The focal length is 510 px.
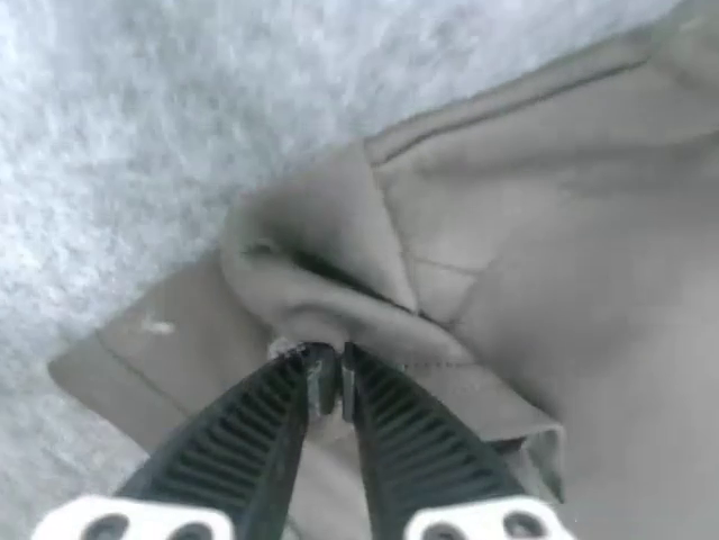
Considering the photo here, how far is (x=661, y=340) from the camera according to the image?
0.131 meters

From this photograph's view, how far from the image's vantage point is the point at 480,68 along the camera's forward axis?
0.346 ft

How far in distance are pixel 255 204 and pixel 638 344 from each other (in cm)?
10.3

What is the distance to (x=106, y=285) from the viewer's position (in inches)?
5.15

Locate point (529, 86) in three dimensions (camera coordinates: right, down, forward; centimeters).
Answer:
(3.4, -3.9, 10.7)

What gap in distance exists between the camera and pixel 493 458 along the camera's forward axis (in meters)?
0.090

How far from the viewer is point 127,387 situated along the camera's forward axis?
0.138m

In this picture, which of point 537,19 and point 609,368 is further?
point 609,368

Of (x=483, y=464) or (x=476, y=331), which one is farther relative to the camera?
(x=476, y=331)

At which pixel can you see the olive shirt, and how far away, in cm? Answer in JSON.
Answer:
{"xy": [539, 282], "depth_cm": 13.0}

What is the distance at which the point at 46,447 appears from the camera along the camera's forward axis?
15.7 centimetres

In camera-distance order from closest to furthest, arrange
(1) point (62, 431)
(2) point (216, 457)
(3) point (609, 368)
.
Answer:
(2) point (216, 457)
(3) point (609, 368)
(1) point (62, 431)

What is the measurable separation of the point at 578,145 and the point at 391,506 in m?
0.086

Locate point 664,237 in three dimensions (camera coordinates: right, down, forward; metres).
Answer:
(0.071, -0.008, 0.123)

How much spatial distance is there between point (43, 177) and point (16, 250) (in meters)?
0.022

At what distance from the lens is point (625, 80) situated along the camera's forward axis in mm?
109

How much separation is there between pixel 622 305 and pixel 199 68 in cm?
11.5

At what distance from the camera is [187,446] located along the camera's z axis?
90 millimetres
